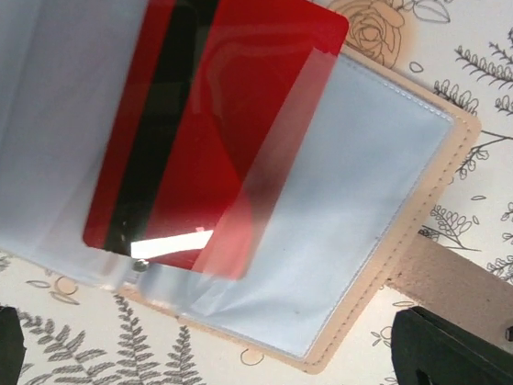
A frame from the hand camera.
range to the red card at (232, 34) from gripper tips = 3.0 inches
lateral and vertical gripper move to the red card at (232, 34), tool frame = 0.2 inches right; 2.5 inches up
